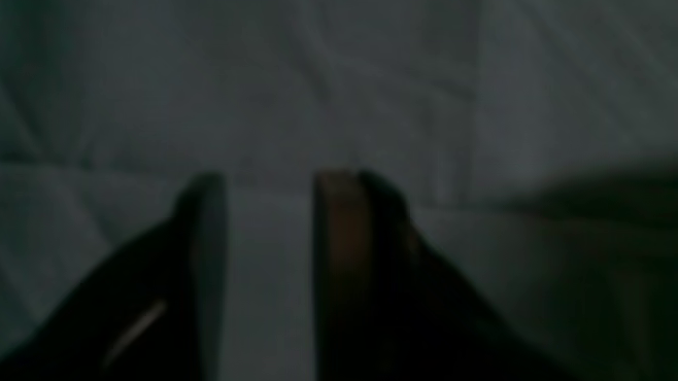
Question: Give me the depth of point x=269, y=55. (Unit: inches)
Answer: Roughly 7.6 in

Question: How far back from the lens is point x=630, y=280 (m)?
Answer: Roughly 0.199 m

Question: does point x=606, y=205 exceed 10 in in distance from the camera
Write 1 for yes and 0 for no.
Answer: 0

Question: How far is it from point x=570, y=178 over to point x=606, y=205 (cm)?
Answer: Roughly 1.6 cm

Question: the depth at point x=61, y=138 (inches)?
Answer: Roughly 7.1 in

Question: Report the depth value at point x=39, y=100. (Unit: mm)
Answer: Roughly 182 mm

